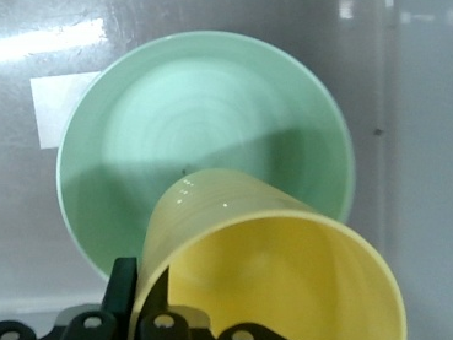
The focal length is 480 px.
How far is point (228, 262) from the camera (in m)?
0.231
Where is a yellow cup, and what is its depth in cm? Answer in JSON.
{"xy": [246, 252], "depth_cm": 23.0}
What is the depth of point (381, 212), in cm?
24.8
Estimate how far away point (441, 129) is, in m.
0.202
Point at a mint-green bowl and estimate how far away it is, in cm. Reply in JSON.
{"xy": [194, 101], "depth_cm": 23.8}
